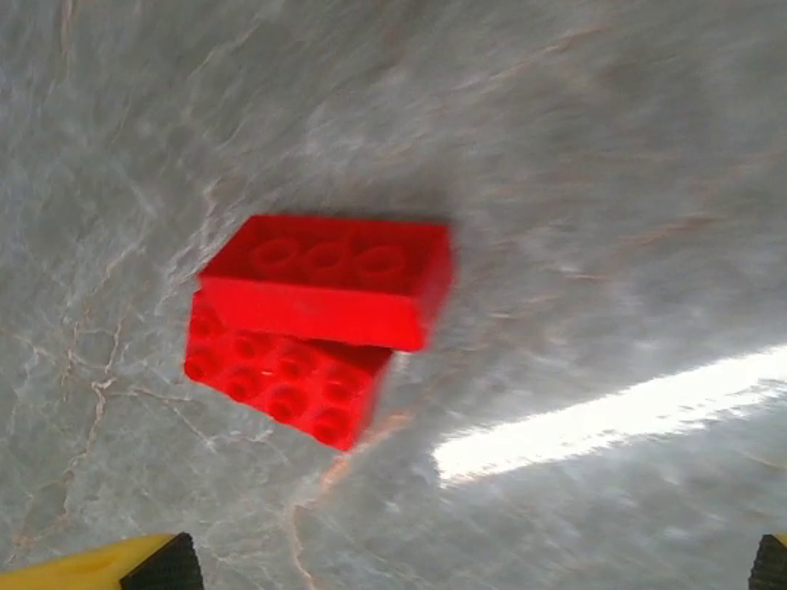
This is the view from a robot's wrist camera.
* **viewer distance to the red lego at (346, 281) (centimeters):** 14.8
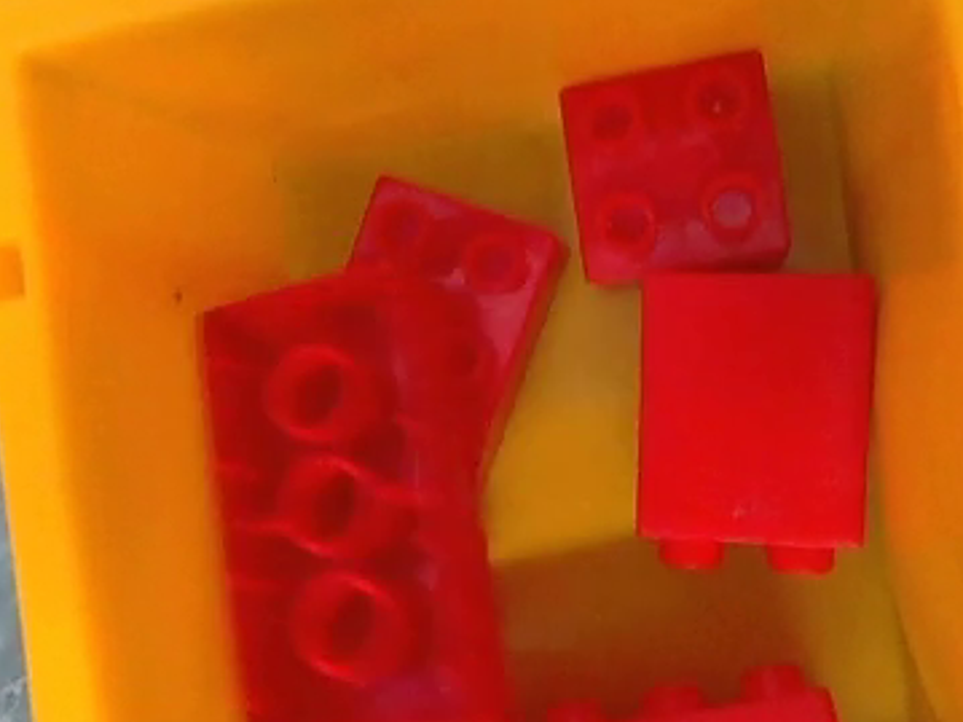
* **viewer distance to the red lego at (671, 146) (centimeters):** 15.7
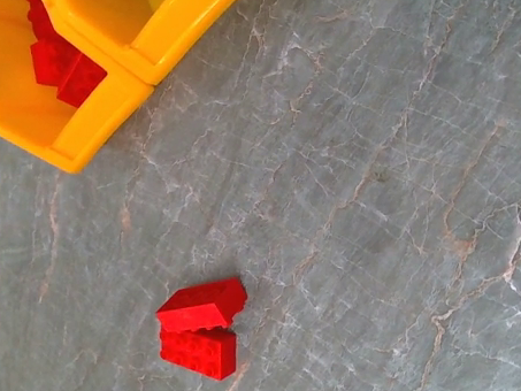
* **viewer distance to the red lego at (209, 305) (centimeters):** 31.2
